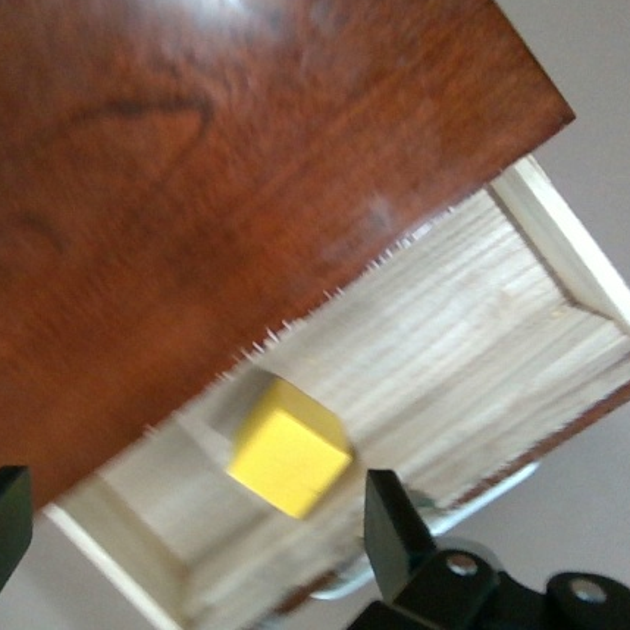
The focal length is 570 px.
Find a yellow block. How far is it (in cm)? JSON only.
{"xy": [292, 445], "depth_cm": 30.7}
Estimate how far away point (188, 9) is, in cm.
23.4
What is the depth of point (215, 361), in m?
0.26
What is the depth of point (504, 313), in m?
0.34
